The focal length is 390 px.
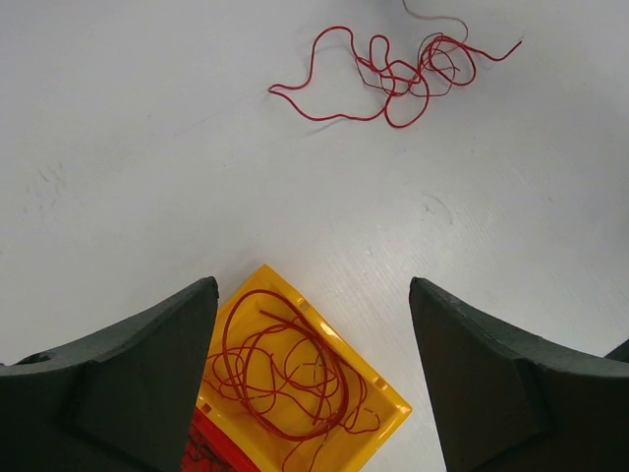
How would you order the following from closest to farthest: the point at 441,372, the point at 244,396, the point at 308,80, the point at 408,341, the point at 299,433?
the point at 441,372
the point at 244,396
the point at 299,433
the point at 408,341
the point at 308,80

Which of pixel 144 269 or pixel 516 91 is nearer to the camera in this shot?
pixel 144 269

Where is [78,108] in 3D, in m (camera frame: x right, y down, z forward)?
(-0.256, -0.143, 0.409)

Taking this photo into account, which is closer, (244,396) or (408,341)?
(244,396)

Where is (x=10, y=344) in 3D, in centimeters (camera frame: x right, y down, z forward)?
(-29.9, 10.0, 37.2)

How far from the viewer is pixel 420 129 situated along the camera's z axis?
1.404 feet

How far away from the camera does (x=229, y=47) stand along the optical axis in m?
0.43

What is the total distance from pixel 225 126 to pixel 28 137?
0.679ft

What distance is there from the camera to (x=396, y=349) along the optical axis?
1.290 feet

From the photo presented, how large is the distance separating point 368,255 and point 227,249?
0.15 meters

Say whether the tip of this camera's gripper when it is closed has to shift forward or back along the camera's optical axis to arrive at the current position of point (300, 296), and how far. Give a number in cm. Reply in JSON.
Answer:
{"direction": "forward", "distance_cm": 17.2}

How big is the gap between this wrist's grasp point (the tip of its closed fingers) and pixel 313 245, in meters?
0.25

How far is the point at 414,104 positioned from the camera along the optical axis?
432 mm

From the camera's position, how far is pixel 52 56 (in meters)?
0.42

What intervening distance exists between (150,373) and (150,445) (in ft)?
0.06

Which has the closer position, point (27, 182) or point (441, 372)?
point (441, 372)

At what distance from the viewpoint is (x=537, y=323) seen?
405 millimetres

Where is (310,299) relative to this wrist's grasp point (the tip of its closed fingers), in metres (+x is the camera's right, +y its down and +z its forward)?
(-0.005, 0.041, 0.246)

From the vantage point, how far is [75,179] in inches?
15.70

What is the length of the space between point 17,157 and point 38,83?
85 mm

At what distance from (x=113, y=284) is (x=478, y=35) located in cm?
49.1

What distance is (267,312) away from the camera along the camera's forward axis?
1.264 ft

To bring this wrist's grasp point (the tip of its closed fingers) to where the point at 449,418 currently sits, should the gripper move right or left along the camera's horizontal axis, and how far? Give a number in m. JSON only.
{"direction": "right", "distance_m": 0.039}

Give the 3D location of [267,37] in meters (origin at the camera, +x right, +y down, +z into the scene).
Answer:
(-0.055, -0.230, 0.432)

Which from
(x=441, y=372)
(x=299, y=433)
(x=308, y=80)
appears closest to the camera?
(x=441, y=372)

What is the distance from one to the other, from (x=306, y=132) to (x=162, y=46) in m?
0.19

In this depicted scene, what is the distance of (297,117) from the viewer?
422 millimetres
